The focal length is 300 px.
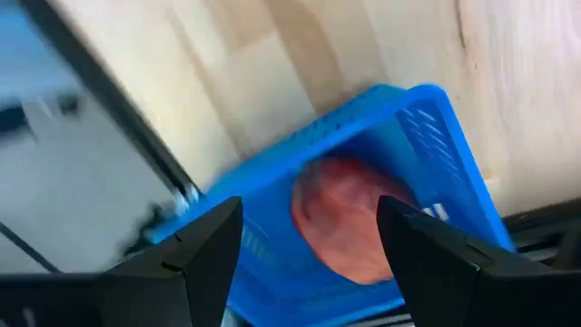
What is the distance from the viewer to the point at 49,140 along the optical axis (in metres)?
0.21

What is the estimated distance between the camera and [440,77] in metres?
0.16

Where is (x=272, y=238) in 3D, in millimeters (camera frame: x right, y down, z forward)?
(-13, 58, 230)

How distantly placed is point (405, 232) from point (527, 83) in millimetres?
132

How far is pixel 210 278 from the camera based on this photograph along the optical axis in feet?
0.24

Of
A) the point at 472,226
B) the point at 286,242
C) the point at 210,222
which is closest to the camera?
the point at 210,222

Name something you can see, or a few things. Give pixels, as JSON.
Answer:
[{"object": "blue basket", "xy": [436, 136]}]

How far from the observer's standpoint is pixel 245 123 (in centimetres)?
18.4

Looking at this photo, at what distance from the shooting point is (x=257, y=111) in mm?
179

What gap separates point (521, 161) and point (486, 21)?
9.1 cm

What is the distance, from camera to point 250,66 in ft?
0.54

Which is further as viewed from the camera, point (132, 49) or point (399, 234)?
point (132, 49)

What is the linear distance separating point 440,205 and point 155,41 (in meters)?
0.20

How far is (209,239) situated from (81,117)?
0.18 meters

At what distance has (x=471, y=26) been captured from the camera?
0.14m

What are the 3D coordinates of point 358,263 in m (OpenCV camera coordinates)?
(0.040, 0.059, 0.174)

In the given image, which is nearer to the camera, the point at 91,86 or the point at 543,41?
the point at 543,41

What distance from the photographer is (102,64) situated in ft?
0.56
